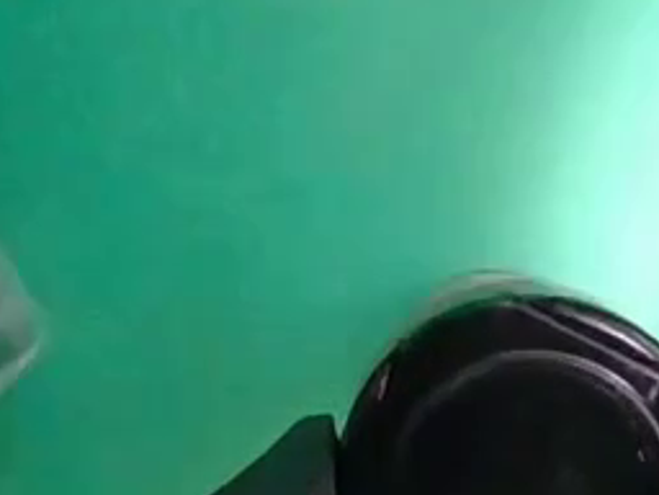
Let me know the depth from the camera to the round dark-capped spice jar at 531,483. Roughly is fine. 9 cm
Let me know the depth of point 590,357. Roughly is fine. 9 cm
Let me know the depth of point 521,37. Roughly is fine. 24 cm
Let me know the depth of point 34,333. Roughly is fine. 25 cm
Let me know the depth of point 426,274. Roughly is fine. 24 cm
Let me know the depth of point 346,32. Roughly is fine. 25 cm
